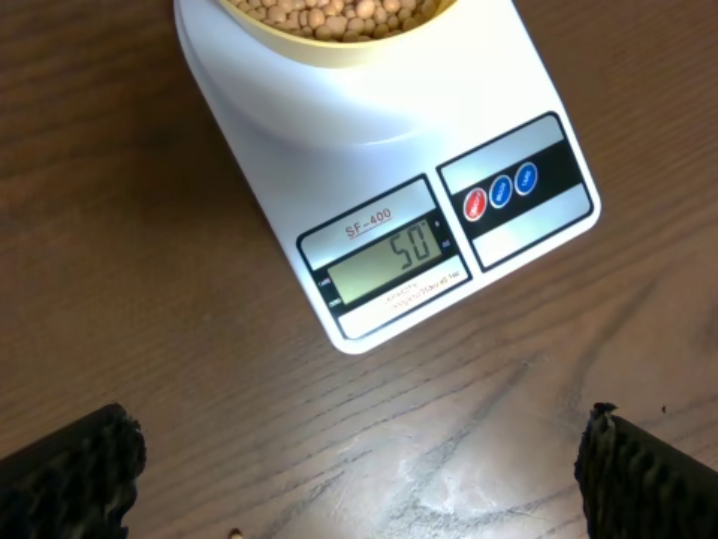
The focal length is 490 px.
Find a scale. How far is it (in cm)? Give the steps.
Position in the image: (409, 154)
Endpoints: (252, 185), (532, 45)
Span in the image = √((532 - 252)² + (185 - 45)²) = 313 px
Actual span ≈ 14.9 cm
Depth = focal length · actual span / span in the image = 490 · 14.9 / 313 = 23.3 cm
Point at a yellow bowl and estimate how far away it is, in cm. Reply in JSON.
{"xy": [308, 51], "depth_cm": 17.4}
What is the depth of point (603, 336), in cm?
25.8
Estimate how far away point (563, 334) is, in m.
0.255
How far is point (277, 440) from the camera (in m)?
0.234
